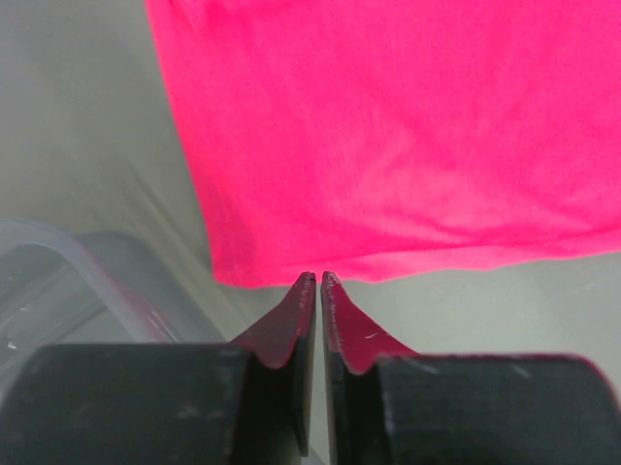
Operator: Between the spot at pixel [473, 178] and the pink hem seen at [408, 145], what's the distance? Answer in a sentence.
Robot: The segment joining the spot at pixel [473, 178] and the pink hem seen at [408, 145] has a length of 45 mm.
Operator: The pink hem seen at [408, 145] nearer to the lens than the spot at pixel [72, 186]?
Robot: Yes.
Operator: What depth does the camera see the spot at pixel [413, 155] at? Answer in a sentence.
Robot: The spot at pixel [413, 155] lies at roughly 234 mm from the camera.
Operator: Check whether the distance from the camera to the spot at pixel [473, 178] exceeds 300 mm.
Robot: No.
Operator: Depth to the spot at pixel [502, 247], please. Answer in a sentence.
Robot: The spot at pixel [502, 247] appears at a camera distance of 245 mm.
